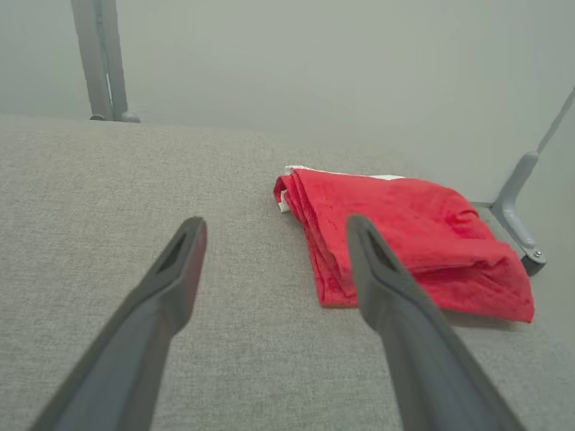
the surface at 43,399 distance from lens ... 16 centimeters
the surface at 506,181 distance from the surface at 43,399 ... 94 centimeters
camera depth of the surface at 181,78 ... 63 centimeters
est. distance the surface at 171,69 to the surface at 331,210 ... 51 centimeters
